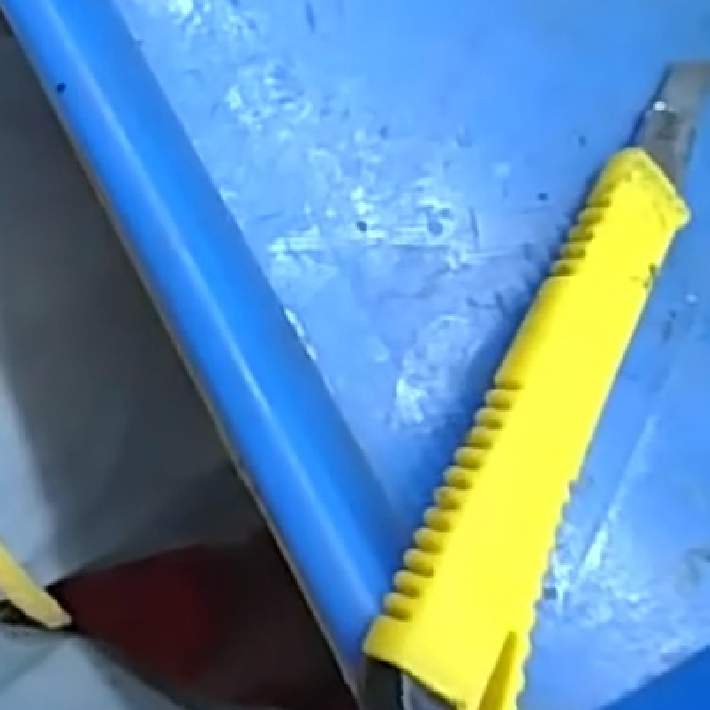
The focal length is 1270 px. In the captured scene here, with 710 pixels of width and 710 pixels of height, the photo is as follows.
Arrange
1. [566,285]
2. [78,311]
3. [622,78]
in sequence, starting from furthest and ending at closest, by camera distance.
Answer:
[78,311] → [622,78] → [566,285]

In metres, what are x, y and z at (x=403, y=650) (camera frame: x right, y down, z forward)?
(0.007, 0.045, 0.203)

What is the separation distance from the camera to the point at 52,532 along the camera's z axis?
392 millimetres

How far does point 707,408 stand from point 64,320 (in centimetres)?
18.6

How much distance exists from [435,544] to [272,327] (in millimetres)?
55

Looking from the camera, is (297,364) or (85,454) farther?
(85,454)

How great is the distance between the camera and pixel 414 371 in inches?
9.55

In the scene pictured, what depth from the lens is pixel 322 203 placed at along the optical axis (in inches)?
9.55

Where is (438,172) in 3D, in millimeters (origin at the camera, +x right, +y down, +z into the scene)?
(16, -35, 247)

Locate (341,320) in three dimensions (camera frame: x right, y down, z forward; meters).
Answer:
(-0.003, -0.007, 0.242)

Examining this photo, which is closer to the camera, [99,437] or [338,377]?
[338,377]

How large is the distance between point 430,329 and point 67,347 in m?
0.152

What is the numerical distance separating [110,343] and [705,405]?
178mm

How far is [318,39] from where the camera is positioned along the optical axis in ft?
0.805

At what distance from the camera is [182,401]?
0.381 metres

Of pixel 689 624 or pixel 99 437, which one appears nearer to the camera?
pixel 689 624

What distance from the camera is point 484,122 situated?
24.9 cm

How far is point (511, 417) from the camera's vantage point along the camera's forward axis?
219 millimetres

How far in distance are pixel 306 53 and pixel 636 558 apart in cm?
11.3

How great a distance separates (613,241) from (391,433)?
0.175ft

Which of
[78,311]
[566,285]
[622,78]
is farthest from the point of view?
[78,311]

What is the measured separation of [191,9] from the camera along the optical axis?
0.242m

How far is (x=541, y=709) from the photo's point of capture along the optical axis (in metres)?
0.241
